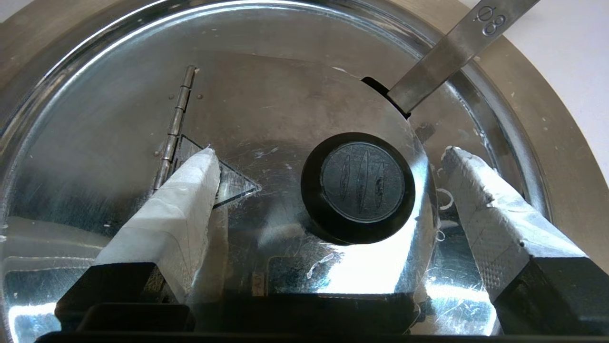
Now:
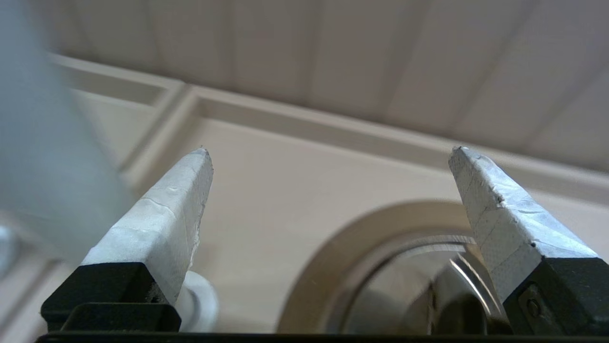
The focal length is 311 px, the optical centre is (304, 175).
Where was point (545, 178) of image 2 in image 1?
out of view
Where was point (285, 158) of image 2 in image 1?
out of view
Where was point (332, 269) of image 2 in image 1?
[14, 50]
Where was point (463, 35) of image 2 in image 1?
out of view
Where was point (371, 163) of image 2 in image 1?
out of view
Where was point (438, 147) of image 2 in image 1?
out of view
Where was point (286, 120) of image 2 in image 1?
out of view
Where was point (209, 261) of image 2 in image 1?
out of view
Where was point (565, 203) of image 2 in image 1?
out of view
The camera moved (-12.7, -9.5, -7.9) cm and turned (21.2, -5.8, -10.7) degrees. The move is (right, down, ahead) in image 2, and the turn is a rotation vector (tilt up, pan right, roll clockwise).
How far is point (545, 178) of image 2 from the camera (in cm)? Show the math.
Match in image 1: out of view, so can't triangulate
Depth ≈ 31.4 cm
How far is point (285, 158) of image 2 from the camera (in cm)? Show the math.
Match in image 1: out of view, so can't triangulate
Depth ≈ 33.2 cm
